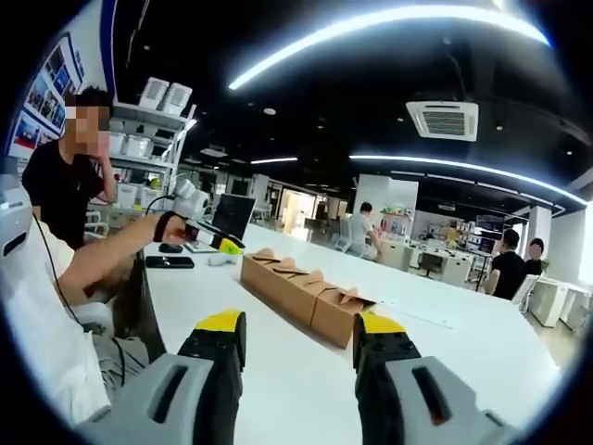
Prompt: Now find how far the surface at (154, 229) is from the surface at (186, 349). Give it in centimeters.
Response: 37.9 cm

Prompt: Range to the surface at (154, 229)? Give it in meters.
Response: 0.333 m

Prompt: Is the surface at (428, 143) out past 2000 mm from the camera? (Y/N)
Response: Y

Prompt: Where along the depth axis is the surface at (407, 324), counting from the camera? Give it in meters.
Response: 0.423 m

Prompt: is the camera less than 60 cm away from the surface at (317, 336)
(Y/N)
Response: Y

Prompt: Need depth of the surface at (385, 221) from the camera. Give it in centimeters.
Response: 384.0 cm

